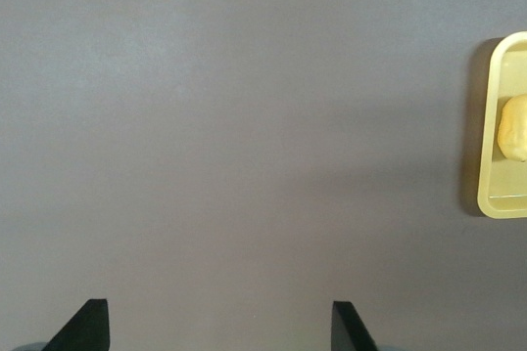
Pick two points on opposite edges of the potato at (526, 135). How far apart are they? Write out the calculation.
Real span ~ 9.0 cm
Opposite edges: (526, 94), (526, 160)
Span in pixels = 160 - 94 = 66 px
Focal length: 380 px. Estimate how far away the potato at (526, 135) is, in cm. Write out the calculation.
Distance from the camera = focal length * real span / span in pixels = 380 * 9.0 / 66 = 51.8 cm
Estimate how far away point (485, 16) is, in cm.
51.1
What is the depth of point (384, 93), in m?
0.544
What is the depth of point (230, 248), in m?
0.620
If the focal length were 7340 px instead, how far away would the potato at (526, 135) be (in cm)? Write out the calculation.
Distance from the camera = focal length * real span / span in pixels = 7340 * 9.0 / 66 = 1000.9 cm
